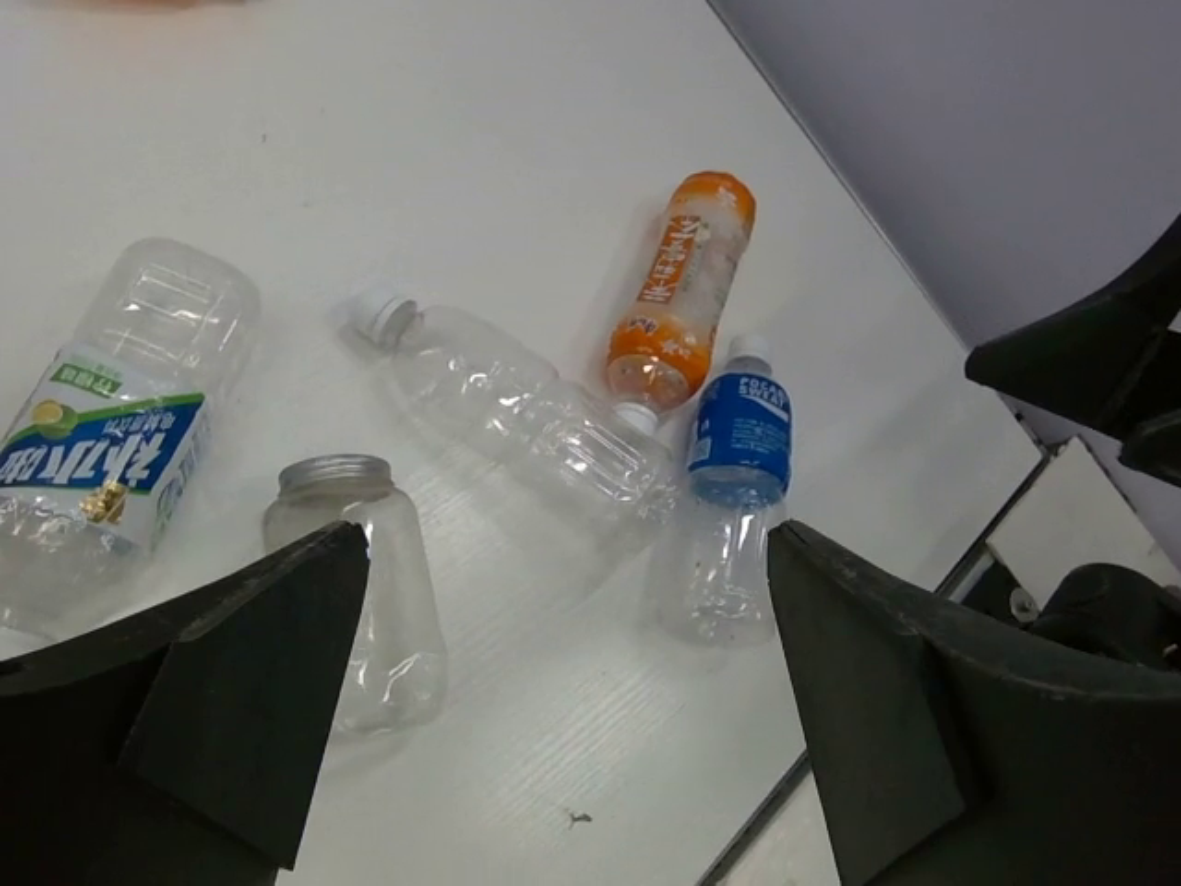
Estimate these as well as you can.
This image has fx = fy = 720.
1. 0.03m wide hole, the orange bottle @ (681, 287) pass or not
no
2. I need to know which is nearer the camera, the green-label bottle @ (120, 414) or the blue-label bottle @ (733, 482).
the green-label bottle
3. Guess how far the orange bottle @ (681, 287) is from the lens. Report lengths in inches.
18.1in
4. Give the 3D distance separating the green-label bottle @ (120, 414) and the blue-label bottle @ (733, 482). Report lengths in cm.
31.9cm
